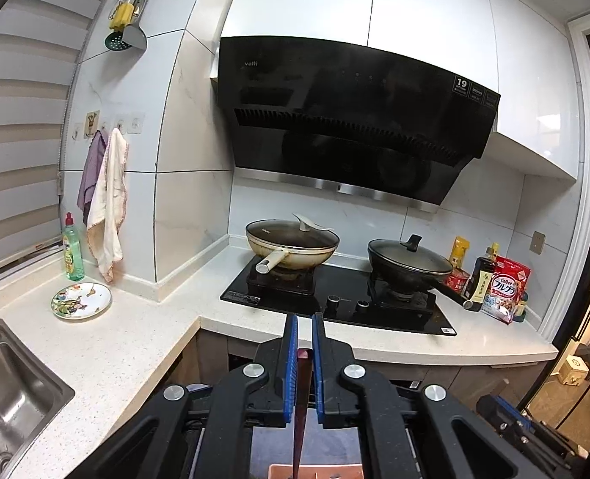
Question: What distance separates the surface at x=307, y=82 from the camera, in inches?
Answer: Approx. 26.2 inches.

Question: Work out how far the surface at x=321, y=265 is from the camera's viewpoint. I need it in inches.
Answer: Approx. 43.6 inches.

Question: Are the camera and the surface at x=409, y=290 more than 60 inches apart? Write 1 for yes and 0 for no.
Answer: 0

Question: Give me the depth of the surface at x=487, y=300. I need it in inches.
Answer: Approx. 32.9 inches.

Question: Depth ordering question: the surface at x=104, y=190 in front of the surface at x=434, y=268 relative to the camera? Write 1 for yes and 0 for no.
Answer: 1

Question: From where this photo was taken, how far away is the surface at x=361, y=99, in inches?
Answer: Approx. 26.3 inches.

